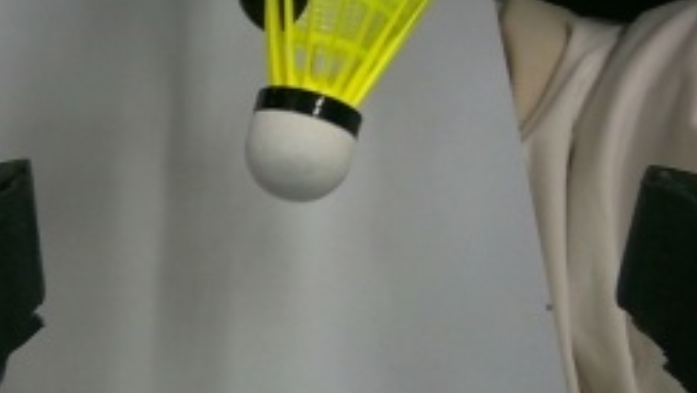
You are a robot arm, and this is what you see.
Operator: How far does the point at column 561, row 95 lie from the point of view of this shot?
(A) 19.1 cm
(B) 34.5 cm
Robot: (B)
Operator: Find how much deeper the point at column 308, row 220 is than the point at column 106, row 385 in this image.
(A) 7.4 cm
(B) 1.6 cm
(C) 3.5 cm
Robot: (C)
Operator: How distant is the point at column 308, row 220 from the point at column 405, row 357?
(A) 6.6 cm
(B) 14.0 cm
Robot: (A)
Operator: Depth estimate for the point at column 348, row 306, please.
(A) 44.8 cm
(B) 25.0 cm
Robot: (B)
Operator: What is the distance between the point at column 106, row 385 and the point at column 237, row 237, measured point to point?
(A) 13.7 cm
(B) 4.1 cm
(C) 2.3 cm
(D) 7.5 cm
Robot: (D)
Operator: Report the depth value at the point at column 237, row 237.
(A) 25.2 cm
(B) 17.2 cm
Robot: (A)
